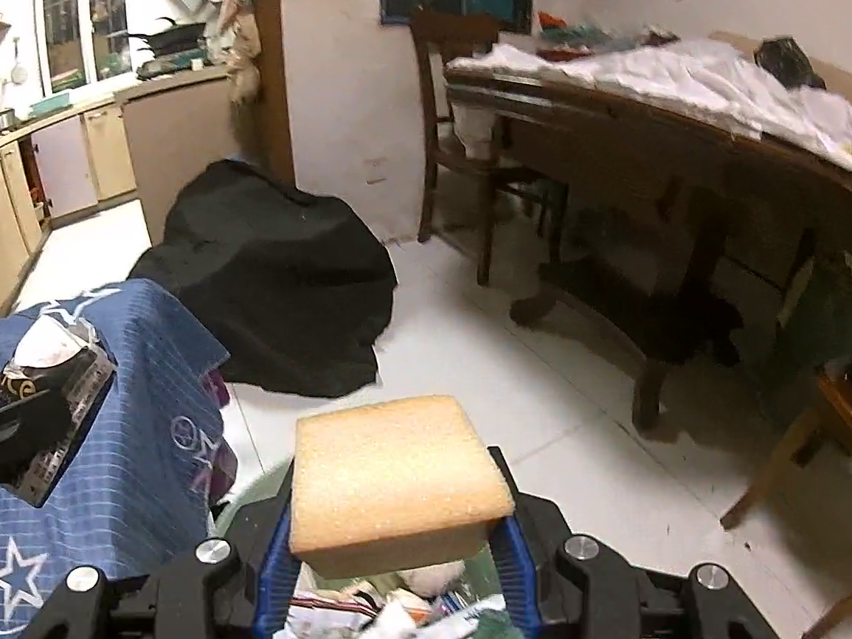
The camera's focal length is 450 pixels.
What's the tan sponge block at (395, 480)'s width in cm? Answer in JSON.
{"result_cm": 4.4}
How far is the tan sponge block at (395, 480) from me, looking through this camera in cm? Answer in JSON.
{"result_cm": 9.3}
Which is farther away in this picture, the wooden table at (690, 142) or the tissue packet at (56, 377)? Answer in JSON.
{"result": "wooden table"}
